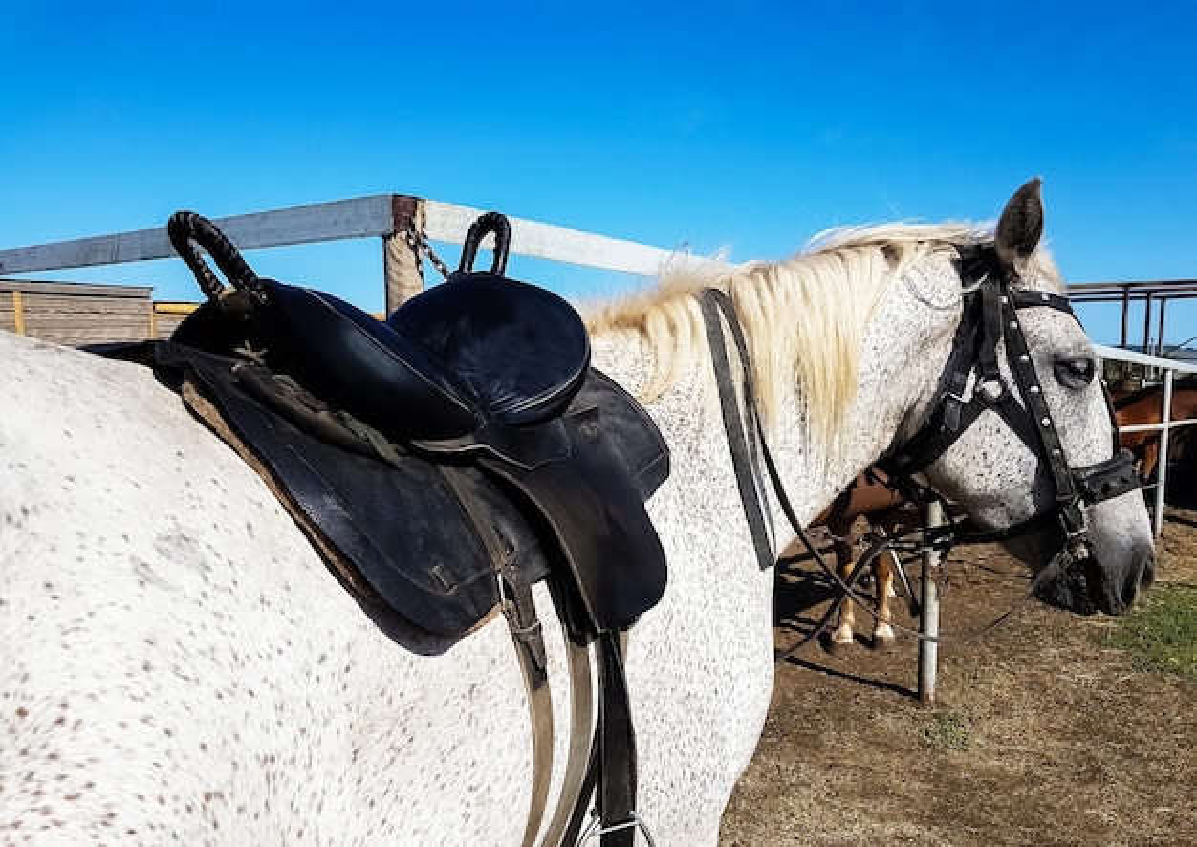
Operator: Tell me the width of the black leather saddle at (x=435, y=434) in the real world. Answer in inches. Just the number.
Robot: 16.8
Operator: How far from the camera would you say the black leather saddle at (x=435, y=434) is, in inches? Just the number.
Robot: 43.7
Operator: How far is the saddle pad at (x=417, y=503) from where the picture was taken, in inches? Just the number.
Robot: 42.4
